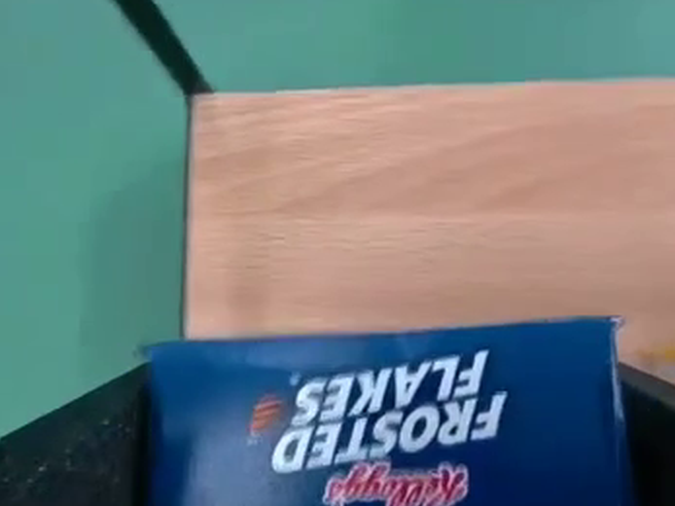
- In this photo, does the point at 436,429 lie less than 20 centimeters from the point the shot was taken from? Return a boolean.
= true
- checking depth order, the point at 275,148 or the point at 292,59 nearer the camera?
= point at 275,148
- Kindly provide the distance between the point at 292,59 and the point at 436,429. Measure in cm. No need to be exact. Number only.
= 23
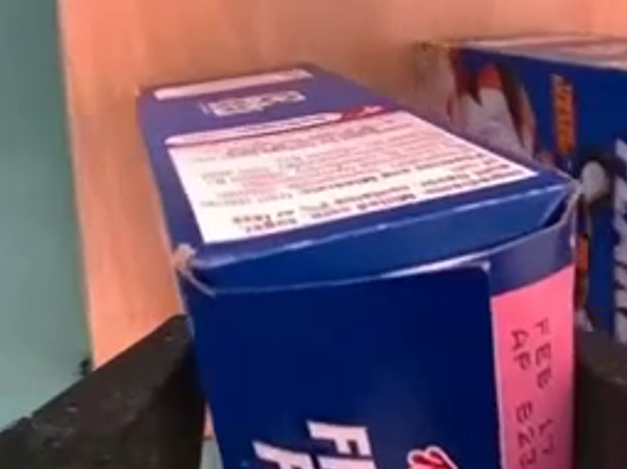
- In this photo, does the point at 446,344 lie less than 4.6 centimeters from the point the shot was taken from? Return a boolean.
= false
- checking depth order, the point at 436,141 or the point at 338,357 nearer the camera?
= point at 338,357
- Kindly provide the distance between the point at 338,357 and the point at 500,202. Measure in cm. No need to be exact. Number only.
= 2
